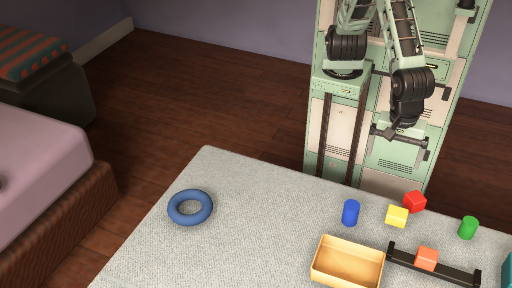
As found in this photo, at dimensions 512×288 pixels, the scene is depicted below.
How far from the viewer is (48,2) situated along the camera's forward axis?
3.24 meters

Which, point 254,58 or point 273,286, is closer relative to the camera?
point 273,286

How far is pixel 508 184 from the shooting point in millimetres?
2533

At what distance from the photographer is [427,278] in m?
1.19

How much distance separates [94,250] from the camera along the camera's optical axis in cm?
220.4

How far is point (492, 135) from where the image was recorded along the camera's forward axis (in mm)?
2872

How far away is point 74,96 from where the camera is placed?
8.978ft

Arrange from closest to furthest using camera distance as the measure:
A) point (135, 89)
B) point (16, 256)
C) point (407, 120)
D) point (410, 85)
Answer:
point (410, 85)
point (407, 120)
point (16, 256)
point (135, 89)

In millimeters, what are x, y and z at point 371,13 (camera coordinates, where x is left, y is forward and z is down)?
(-336, 1266, -379)

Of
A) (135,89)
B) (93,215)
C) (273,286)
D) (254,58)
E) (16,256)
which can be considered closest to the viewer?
(273,286)

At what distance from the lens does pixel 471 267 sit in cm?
121.7

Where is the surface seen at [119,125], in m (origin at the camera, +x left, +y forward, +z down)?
(0.935, 2.981, -0.127)

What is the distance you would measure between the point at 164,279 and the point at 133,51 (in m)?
2.94

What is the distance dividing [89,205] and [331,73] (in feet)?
4.54

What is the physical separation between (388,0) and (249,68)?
2594 mm

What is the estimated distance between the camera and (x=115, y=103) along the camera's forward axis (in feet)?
10.43

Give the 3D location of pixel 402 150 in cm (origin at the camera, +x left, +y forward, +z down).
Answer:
(-60.5, 179.9, 2.7)

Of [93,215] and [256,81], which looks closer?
[93,215]

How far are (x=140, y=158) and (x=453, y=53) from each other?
1933 millimetres

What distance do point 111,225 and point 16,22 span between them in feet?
5.64

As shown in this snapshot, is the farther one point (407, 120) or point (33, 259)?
point (33, 259)

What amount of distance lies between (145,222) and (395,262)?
749mm

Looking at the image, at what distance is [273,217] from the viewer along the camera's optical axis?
1358mm
